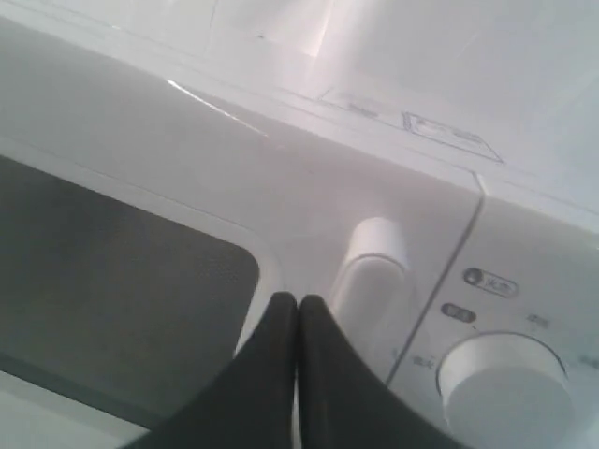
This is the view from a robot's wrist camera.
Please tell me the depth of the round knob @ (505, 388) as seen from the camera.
15.2 centimeters.
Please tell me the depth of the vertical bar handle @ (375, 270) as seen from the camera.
13.7 centimeters.
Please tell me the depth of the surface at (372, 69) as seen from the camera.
54.0 centimeters.
